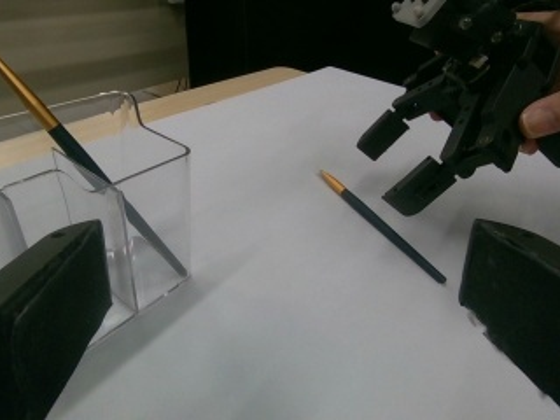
Checking: how far is the spot at (219, 251) from my camera right now? 0.247 metres.
If you stretched a string from the spot at (219, 251) straight to the spot at (77, 69), how long would it be? 1.486 metres.
Say which is nearer to the lens: the spot at (77, 69) or the spot at (350, 210). The spot at (350, 210).
